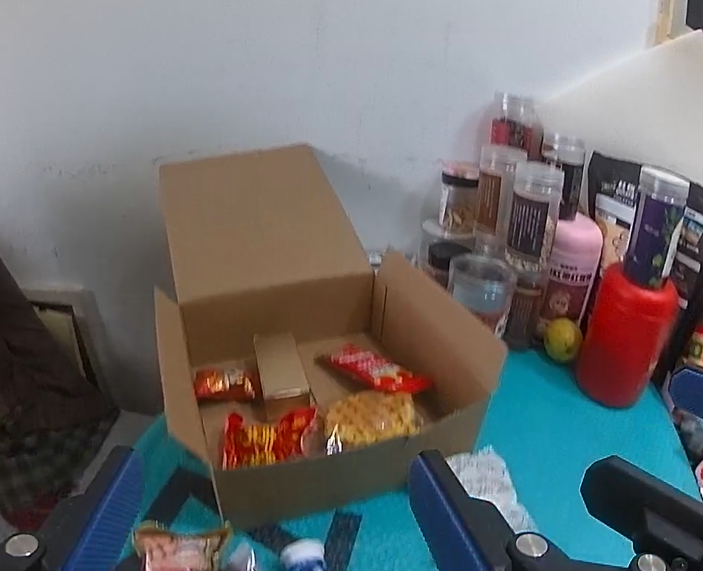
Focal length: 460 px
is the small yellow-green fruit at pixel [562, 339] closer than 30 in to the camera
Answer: Yes
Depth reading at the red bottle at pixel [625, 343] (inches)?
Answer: 17.3 in
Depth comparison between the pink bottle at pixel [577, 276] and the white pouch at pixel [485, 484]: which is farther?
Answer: The pink bottle
